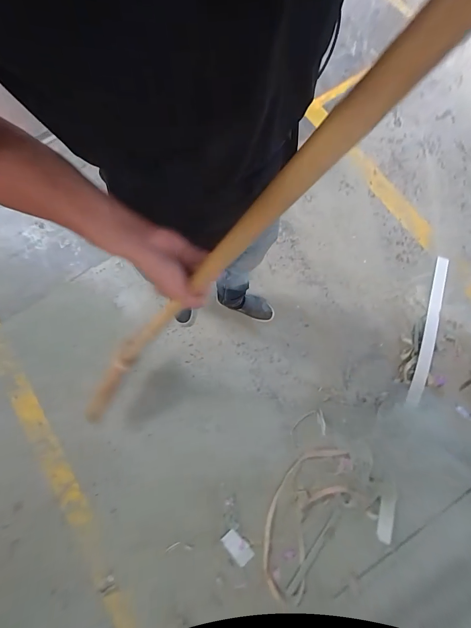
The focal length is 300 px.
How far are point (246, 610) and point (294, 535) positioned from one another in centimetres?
28.0

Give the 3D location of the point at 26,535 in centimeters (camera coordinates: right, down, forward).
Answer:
(-77.4, 82.2, 110.0)

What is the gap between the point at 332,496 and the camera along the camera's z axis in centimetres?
110.9

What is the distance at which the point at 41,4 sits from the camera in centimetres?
27.8

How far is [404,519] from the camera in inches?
41.14

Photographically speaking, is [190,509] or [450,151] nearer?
[190,509]

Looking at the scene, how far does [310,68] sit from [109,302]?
1.207 m

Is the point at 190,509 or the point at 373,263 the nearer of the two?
the point at 190,509

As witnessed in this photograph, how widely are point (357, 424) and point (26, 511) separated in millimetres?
1310

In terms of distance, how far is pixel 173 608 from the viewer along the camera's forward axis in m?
1.054

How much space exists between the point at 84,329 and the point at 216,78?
1208 millimetres

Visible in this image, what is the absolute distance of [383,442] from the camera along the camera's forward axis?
110.7cm

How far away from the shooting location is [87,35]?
30.3cm

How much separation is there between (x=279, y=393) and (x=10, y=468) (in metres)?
1.120

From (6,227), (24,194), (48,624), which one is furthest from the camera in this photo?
(6,227)

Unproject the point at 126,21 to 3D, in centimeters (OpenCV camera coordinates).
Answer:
(-11.3, -30.5, 30.9)

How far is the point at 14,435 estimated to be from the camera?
4.069ft

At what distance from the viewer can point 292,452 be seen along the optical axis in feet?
3.820

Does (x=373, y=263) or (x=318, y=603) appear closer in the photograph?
(x=318, y=603)

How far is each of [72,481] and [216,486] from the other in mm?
581

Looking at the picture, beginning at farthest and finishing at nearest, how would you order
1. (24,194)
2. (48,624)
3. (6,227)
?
(6,227) > (48,624) > (24,194)

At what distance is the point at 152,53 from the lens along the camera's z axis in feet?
1.074

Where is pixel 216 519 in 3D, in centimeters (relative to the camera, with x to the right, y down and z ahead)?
(-7.3, 77.2, 111.5)
